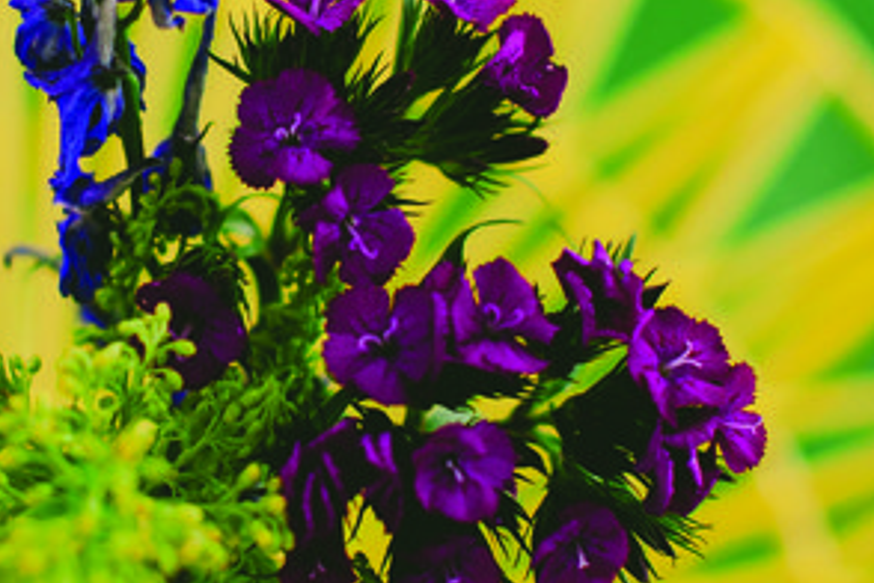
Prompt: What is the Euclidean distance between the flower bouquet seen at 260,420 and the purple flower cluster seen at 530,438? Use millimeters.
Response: approx 52 mm

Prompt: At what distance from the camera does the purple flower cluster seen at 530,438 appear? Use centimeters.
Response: Estimated at 35.5 cm.

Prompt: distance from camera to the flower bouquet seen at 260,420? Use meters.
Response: 0.371 m.

